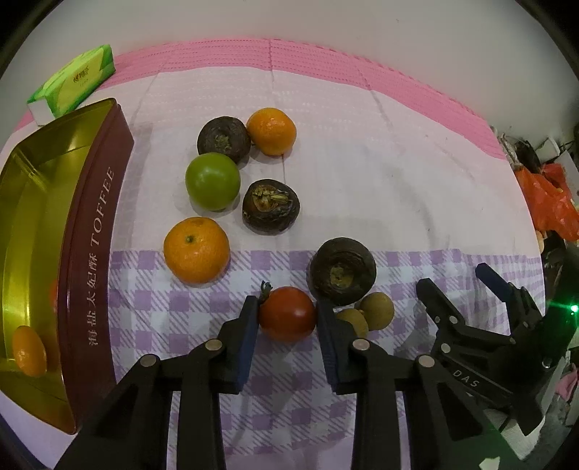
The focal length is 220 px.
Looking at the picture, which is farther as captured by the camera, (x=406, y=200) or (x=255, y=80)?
(x=255, y=80)

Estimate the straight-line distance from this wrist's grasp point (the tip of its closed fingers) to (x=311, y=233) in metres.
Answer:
0.052

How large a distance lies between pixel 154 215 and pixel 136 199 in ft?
0.077

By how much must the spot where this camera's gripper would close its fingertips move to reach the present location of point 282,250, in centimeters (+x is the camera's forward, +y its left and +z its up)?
(1.6, 0.3, 3.1)

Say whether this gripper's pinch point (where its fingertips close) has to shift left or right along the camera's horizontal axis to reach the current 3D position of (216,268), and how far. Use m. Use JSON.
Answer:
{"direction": "left", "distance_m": 0.039}

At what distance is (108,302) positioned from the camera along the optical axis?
109 mm

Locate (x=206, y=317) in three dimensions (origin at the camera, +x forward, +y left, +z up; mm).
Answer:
(122, 49, -43)

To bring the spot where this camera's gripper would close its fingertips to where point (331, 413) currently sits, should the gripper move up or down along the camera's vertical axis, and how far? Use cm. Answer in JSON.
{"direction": "down", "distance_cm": 7.6}

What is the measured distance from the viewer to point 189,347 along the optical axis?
11.4cm

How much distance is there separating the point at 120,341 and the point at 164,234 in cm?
7.9

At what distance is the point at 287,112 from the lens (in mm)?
195

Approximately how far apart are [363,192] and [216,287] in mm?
136

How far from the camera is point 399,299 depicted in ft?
0.499

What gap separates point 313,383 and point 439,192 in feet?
0.747

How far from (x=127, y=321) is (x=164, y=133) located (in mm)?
159

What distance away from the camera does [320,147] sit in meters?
0.186

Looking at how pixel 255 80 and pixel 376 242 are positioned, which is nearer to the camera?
pixel 376 242

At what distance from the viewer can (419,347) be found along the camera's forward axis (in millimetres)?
142

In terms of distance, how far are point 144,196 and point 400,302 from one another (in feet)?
0.686

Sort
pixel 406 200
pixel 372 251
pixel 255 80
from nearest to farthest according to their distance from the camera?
pixel 372 251 → pixel 406 200 → pixel 255 80

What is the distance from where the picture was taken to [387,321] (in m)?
0.126

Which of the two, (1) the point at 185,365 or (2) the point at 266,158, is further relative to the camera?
(2) the point at 266,158

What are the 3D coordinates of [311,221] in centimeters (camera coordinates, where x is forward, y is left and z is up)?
(15.8, -1.6, 1.7)

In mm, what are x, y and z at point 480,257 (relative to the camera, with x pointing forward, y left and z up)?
(192, -228, -15)

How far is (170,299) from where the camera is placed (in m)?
0.121

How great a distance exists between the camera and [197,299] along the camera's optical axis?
12.4 centimetres

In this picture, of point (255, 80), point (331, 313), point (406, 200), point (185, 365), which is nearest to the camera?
point (185, 365)
